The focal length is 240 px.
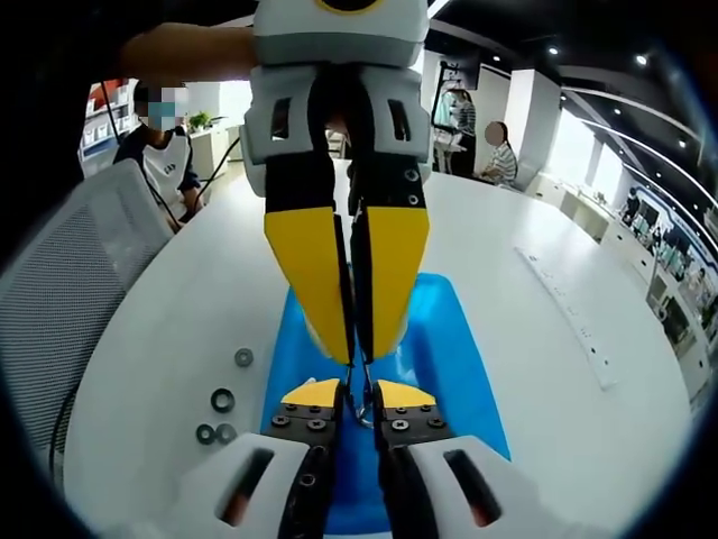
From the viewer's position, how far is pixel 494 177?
1752 millimetres

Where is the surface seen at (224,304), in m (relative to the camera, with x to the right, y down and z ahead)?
(-0.131, 0.029, 0.201)

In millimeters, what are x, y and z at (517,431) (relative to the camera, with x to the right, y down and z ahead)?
(126, 126, 127)

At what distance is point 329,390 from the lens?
0.095 m

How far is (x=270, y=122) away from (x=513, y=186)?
2285 mm

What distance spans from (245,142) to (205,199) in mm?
1056

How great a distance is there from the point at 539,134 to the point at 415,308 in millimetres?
4476

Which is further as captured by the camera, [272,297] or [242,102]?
[242,102]

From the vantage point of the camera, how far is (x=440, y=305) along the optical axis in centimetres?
18.1

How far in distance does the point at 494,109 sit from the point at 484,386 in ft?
15.162

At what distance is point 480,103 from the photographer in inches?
112.32

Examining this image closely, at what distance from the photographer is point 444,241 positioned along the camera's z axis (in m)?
0.337

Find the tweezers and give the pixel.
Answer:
(367, 375)

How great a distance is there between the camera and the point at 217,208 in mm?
358

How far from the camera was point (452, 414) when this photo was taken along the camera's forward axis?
131mm

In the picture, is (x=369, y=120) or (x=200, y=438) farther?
(x=200, y=438)

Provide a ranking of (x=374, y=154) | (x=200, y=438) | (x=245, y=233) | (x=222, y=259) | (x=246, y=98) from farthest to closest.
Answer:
(x=246, y=98) > (x=245, y=233) > (x=222, y=259) > (x=200, y=438) > (x=374, y=154)

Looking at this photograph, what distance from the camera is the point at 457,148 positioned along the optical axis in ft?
6.177
